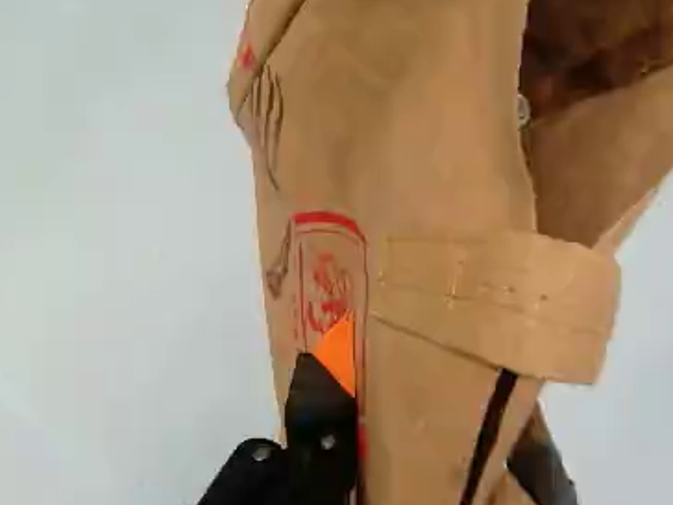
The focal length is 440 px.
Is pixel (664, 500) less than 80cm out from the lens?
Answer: no
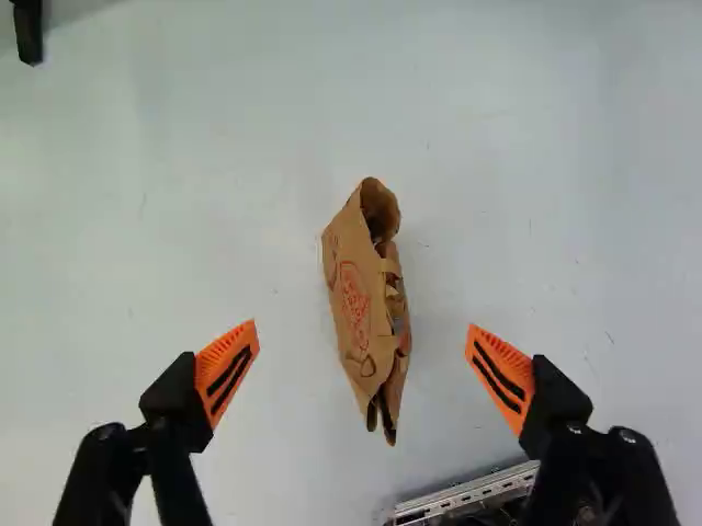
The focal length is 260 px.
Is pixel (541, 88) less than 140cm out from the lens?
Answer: yes
